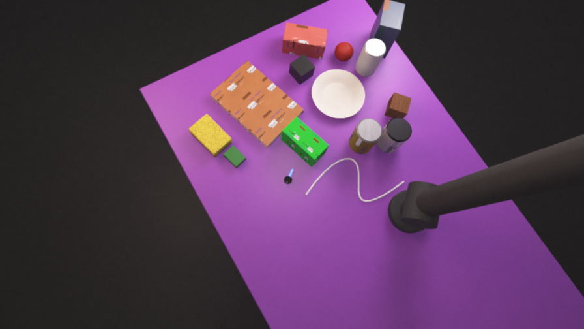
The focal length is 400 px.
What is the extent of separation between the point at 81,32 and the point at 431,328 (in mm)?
2263

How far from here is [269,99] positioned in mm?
1224

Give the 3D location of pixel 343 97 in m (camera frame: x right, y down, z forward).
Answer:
(0.161, -0.210, 1.264)

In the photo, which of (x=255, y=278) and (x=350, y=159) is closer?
(x=255, y=278)

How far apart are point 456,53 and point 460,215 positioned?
1.526 metres

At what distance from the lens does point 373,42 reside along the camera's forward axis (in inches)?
46.93

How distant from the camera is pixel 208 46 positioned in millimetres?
2278

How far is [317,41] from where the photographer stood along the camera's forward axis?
4.058 ft

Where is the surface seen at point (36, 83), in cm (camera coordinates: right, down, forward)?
(-135.7, -43.1, 213.8)

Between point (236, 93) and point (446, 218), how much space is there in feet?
2.388

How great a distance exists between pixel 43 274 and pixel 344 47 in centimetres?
170.2

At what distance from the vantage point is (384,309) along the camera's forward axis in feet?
3.595

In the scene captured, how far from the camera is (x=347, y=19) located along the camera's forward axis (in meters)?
1.353

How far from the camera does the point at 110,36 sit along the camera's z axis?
2.249 meters

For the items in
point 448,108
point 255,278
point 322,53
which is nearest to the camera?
point 255,278

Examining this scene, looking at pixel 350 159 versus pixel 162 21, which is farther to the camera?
pixel 162 21

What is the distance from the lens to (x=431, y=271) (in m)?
1.135
